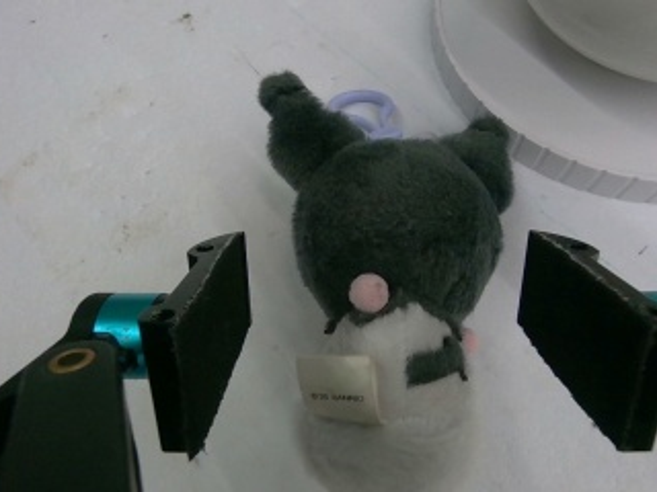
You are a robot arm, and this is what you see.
i need the depth for the small white label @ <337, 378>
[inches]
=> Its depth is about 3.8 inches.
How wide is the small white label @ <337, 378> where the fingers would close on it, in inches?
=> Approximately 0.7 inches.
